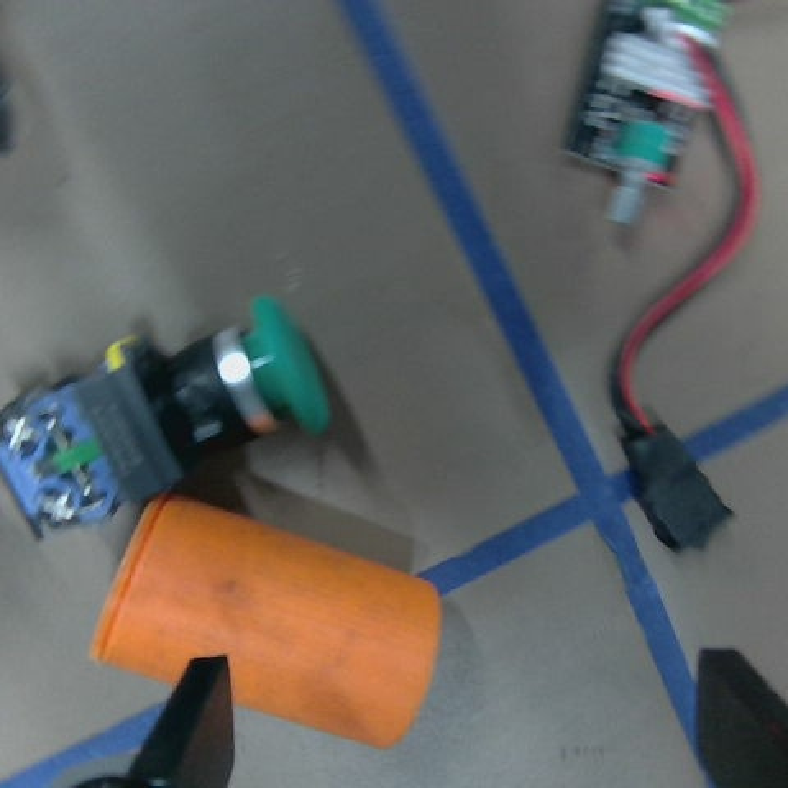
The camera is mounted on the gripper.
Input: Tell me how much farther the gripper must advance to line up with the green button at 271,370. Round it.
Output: about 4 centimeters
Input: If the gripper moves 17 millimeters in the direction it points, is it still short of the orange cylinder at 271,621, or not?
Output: yep
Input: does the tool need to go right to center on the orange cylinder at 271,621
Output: nope
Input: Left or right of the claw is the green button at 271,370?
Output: left
